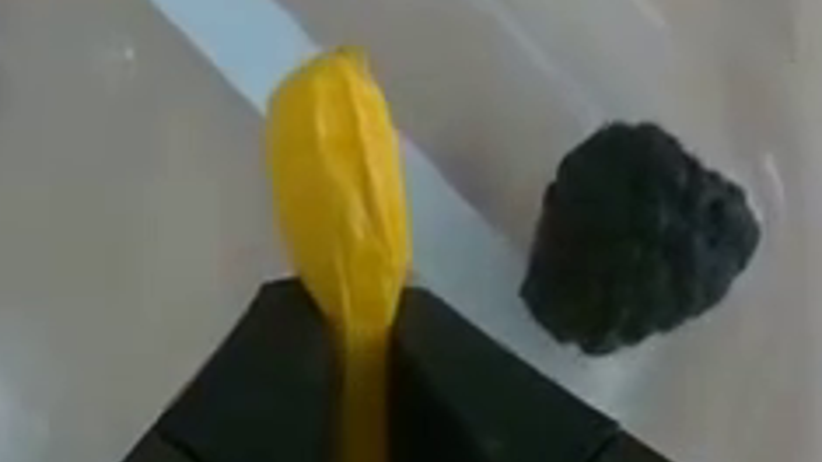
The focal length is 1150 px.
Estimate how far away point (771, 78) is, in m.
0.159
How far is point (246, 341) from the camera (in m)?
0.093
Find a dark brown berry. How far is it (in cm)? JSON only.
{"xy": [641, 232], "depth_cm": 12.5}
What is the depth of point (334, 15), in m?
0.154
